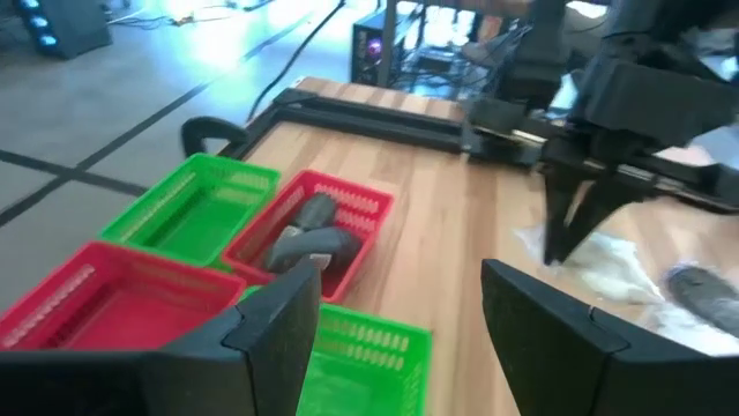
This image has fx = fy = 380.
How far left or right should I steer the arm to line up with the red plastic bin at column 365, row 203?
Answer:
left 1.8 cm
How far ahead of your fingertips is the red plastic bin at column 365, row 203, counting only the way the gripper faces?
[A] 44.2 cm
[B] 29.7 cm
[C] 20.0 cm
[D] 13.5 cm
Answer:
B
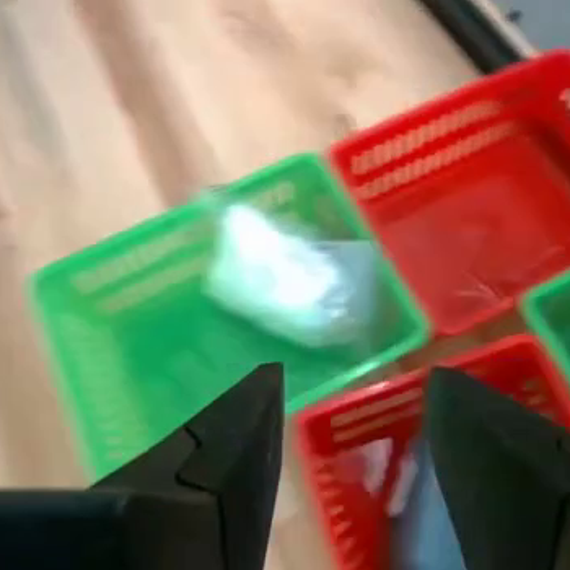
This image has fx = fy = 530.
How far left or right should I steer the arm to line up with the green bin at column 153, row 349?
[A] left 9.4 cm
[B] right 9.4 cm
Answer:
A
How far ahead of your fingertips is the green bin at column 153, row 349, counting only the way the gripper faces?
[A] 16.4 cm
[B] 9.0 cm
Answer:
A
